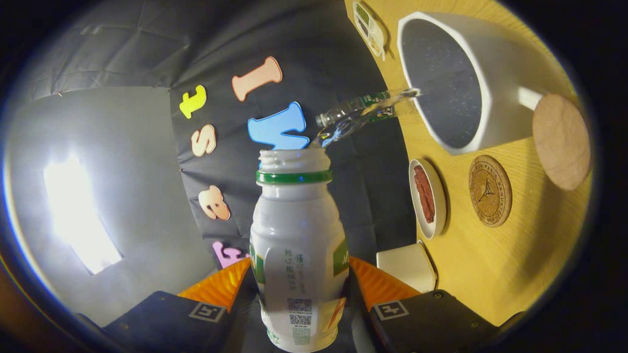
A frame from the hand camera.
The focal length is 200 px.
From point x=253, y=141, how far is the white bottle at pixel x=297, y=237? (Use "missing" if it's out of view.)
33.0 in
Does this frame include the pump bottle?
no
